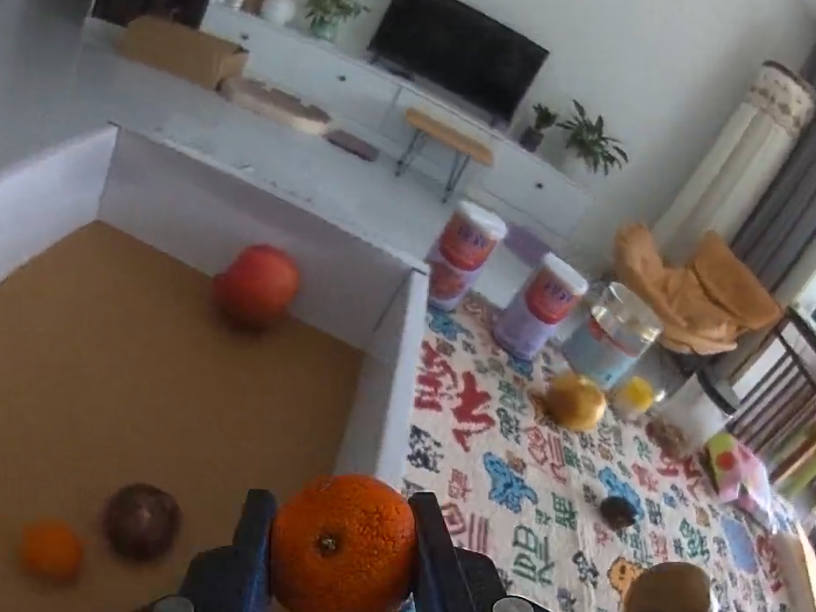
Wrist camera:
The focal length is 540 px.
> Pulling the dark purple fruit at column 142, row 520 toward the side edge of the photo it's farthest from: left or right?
right
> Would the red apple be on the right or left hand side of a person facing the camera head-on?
right
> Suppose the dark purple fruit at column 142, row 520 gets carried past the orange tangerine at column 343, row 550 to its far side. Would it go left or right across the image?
right
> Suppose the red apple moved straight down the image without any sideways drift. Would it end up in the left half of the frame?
yes
